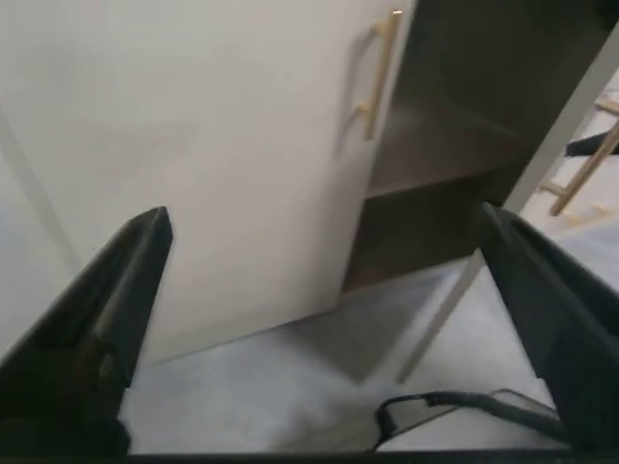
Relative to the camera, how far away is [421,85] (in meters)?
0.841

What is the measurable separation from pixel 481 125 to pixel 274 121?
0.505m

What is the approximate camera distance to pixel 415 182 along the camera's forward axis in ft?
2.169

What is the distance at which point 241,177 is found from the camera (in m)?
0.469

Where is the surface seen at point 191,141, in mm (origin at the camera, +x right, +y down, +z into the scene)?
(-114, -88, 400)

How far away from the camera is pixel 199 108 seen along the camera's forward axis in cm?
37.9

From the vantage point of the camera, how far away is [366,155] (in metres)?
0.546

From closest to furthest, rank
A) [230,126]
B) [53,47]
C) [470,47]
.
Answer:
[53,47] < [230,126] < [470,47]

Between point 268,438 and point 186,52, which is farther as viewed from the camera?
point 268,438

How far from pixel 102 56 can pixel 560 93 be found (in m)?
0.691

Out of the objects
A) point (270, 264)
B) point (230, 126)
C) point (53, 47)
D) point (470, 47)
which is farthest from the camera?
point (470, 47)

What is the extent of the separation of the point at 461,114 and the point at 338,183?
14.84 inches

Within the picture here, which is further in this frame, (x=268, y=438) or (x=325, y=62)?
(x=268, y=438)

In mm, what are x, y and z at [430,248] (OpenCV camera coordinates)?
(260, 35, 922)

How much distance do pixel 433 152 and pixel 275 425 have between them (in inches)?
22.46

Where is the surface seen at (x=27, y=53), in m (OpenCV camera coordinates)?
(-0.192, -0.121, 0.276)

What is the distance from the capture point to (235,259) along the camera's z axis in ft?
1.919

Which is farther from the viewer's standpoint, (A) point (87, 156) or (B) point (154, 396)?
(B) point (154, 396)

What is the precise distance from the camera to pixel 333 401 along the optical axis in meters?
0.824

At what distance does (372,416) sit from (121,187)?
652mm

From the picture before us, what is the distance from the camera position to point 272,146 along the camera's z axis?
45.6 cm

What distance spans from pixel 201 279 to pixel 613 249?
3.907 ft

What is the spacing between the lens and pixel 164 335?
2.164 ft
